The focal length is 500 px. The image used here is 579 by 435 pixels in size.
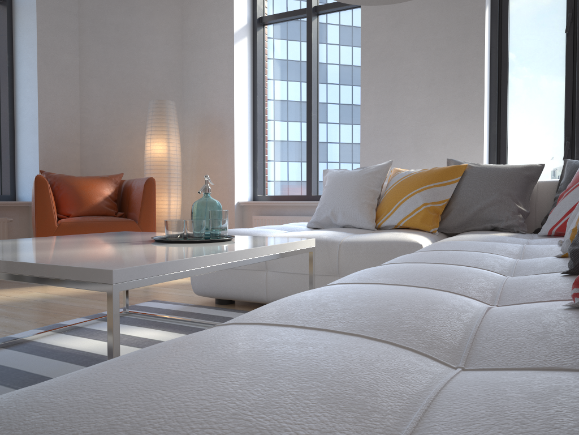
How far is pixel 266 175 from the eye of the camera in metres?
5.30

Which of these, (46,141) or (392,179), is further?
(46,141)

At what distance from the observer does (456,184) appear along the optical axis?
288 cm

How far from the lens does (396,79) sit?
4153 mm

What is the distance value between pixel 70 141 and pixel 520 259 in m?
4.35

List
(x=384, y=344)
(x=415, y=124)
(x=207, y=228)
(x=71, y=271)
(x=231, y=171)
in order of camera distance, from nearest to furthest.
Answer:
(x=384, y=344) → (x=71, y=271) → (x=207, y=228) → (x=415, y=124) → (x=231, y=171)

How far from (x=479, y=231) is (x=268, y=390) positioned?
243cm

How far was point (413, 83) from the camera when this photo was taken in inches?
161

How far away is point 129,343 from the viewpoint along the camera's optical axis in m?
2.08

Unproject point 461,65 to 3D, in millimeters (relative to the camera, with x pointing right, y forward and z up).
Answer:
(1343, 3911, 1184)

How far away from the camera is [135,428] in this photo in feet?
1.20

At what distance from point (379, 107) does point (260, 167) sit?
1530 millimetres

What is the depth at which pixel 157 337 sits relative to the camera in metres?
2.17

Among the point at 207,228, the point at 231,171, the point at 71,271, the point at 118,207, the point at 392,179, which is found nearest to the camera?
the point at 71,271

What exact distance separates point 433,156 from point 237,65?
2153mm

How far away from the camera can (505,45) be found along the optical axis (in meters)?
4.14

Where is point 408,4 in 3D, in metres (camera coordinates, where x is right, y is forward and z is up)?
(0.97, 4.09, 1.74)

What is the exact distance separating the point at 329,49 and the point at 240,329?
4.62 m

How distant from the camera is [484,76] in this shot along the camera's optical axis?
12.6 feet

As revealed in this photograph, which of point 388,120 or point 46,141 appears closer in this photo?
point 388,120

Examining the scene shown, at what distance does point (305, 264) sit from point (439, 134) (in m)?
2.05

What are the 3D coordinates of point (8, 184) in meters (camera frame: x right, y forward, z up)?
(-2.62, 4.67, 0.30)

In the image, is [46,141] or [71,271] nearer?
[71,271]
